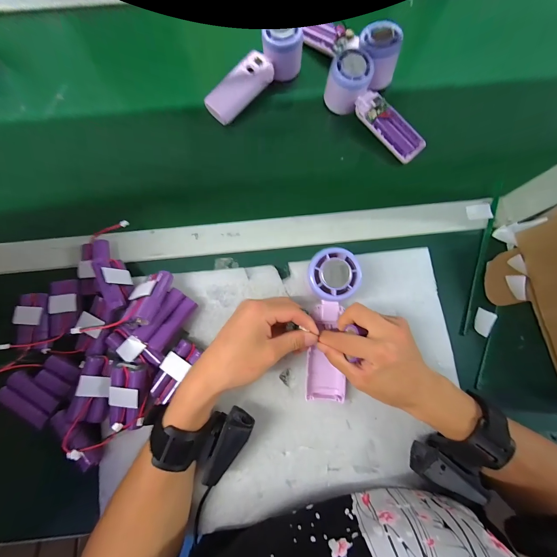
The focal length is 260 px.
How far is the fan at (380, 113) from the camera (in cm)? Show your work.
Edge pixels: (335, 54), (408, 163)
Physical size: about 17.9 cm
Size in pixels = sqrt((408 - 335)^2 + (163 - 54)^2) = 131 px
Distance from the camera = focal length * physical size / size in pixels = 260 * 17.9 / 131 = 35.5 cm
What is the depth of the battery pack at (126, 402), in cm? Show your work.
Edge pixels: (124, 363), (118, 432)
Physical size: about 7.2 cm
Size in pixels = sqrt((124 - 118)^2 + (432 - 363)^2) = 69 px
Distance from the camera = focal length * physical size / size in pixels = 260 * 7.2 / 69 = 27.1 cm
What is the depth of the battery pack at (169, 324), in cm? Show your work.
Edge pixels: (184, 294), (145, 343)
Physical size: about 7.0 cm
Size in pixels = sqrt((184 - 145)^2 + (343 - 294)^2) = 63 px
Distance from the camera = focal length * physical size / size in pixels = 260 * 7.0 / 63 = 28.9 cm
